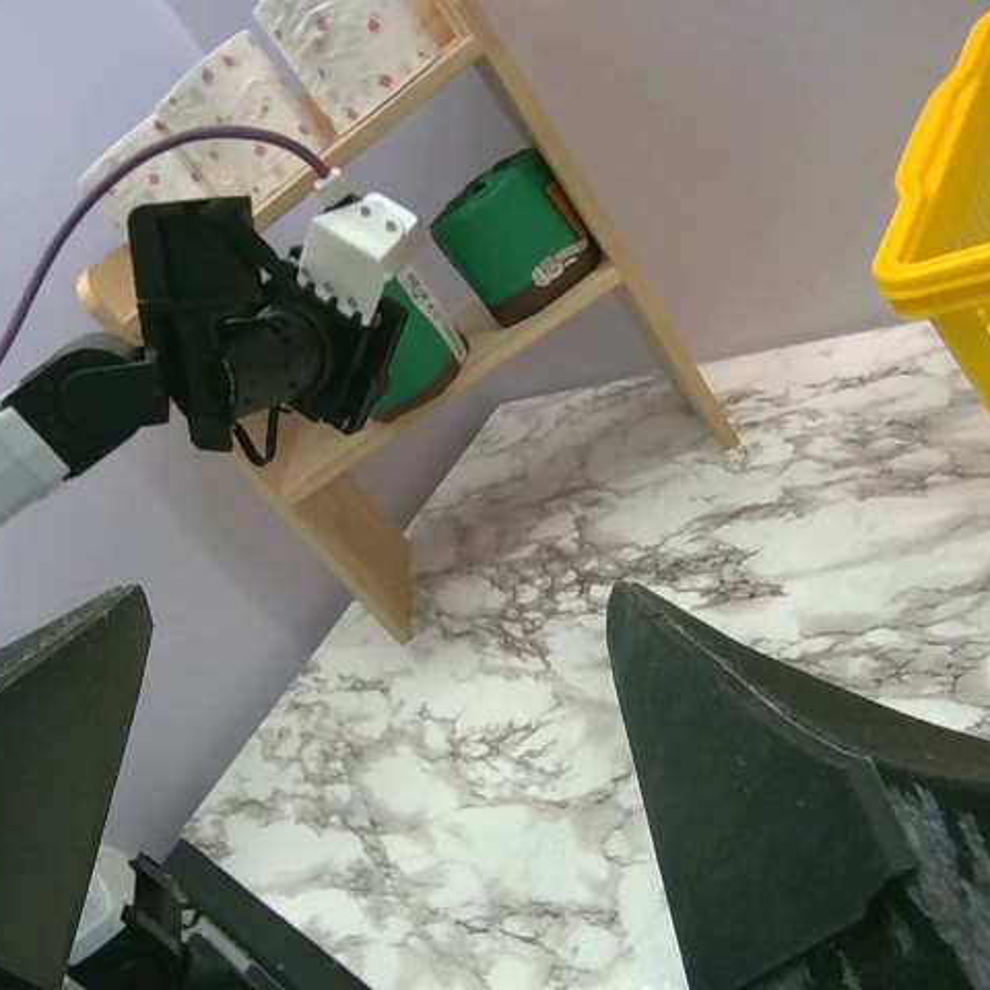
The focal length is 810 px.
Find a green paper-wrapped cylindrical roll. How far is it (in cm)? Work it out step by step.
Location: (512, 236)
Edges: (464, 276), (568, 201)
Size in the image = sqrt((568 - 464)^2 + (276 - 201)^2) = 128 px
Physical size: about 10.7 cm
Distance = focal length * physical size / size in the image = 810 * 10.7 / 128 = 67.7 cm
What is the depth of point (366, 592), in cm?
84.2
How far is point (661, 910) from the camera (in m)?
0.478
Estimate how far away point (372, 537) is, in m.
0.936
